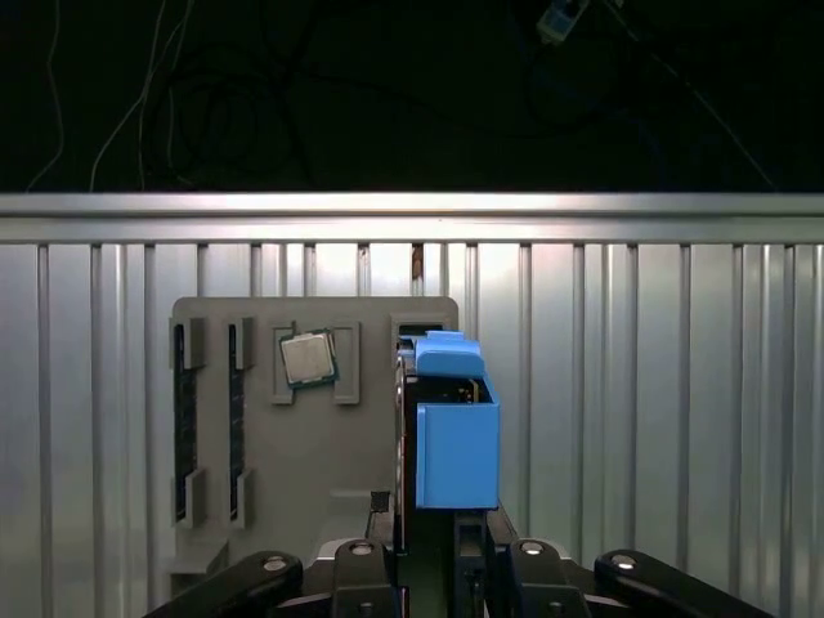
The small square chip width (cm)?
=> 3.5 centimetres
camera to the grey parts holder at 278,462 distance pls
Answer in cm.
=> 36.8 centimetres
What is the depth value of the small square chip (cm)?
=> 35.4 centimetres
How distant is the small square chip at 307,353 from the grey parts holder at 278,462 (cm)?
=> 8.5 centimetres
